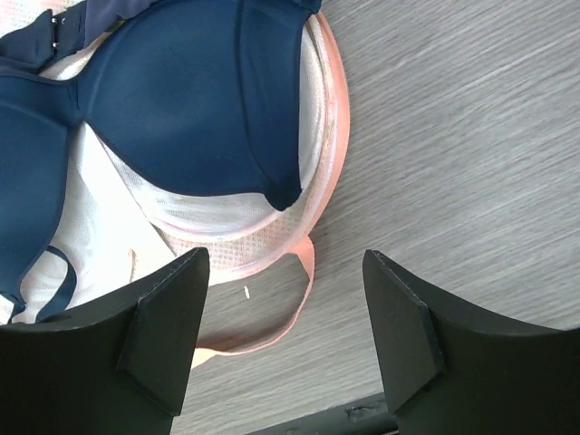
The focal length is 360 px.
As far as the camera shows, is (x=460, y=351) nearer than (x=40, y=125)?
Yes

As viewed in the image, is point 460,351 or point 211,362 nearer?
point 460,351

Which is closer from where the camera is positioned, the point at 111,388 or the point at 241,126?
the point at 111,388

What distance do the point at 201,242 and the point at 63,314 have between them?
0.14 metres

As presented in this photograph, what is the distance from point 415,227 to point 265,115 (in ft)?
0.36

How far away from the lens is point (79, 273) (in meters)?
0.24

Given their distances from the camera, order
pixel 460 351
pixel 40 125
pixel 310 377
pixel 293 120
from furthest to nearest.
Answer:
pixel 310 377
pixel 40 125
pixel 293 120
pixel 460 351

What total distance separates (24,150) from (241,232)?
5.25 inches

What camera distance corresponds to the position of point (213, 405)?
0.846 ft

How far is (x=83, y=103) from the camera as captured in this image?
0.21 metres

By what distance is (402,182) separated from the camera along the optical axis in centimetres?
20.9

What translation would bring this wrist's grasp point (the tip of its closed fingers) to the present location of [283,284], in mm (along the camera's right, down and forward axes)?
(-3, 26, 84)

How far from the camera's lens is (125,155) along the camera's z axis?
0.21 meters

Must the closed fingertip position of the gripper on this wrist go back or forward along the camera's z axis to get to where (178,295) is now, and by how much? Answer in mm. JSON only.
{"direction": "back", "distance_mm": 39}

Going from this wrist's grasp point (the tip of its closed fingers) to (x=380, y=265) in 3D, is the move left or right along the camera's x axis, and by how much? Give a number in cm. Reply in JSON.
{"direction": "right", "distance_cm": 3.4}

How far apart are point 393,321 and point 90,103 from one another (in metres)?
0.20

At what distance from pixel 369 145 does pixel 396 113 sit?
2.3 centimetres

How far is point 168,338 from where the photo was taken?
0.10 metres

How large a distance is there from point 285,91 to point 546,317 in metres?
0.20

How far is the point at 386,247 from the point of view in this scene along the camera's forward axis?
21.6 centimetres

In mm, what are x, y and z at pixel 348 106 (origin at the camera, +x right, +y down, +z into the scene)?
(31, -59, 190)

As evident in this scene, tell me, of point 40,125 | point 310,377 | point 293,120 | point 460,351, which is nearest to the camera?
point 460,351

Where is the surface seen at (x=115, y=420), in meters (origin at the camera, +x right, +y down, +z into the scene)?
(-0.039, 0.045, 0.077)

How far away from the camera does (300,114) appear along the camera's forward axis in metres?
0.19

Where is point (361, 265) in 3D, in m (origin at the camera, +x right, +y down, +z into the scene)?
(0.043, 0.030, 0.221)

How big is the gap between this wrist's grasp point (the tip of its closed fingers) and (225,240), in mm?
72

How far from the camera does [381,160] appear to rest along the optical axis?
0.21 metres
